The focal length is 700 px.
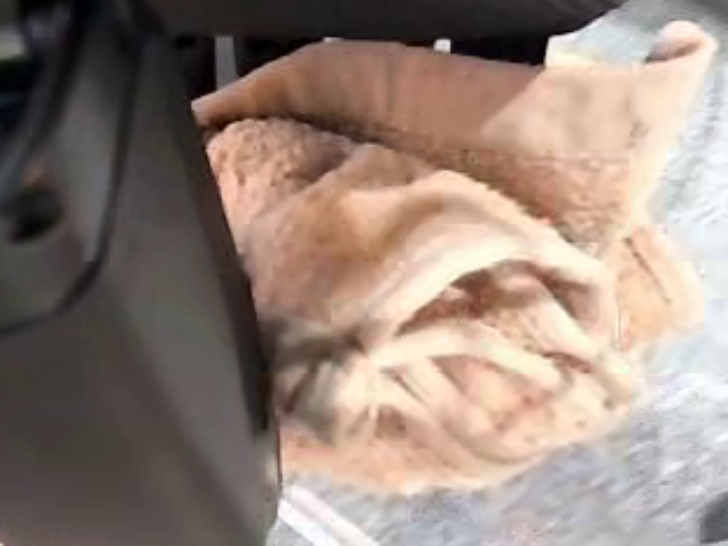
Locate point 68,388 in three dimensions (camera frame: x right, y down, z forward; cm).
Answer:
(-2.7, 1.0, 6.4)

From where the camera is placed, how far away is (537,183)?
0.303ft

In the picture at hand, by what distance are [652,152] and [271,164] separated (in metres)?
0.050

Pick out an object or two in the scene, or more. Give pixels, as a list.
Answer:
- bunched cloth (446,257)

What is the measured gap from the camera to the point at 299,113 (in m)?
0.101

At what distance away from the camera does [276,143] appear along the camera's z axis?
0.321 ft

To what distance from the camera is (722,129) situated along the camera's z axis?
0.525 meters

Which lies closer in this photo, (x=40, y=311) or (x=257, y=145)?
(x=40, y=311)

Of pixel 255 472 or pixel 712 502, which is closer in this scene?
pixel 255 472

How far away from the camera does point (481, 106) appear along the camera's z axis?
9.0 centimetres

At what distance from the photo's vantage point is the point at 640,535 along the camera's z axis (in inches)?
20.15

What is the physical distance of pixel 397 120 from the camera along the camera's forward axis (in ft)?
0.311

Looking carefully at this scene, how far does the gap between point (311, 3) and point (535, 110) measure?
1.26 inches

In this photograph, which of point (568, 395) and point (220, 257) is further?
point (568, 395)

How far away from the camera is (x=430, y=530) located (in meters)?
0.542

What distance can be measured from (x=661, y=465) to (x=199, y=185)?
513 millimetres

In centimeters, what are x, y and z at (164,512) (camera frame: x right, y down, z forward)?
(-2.3, 2.7, 8.3)
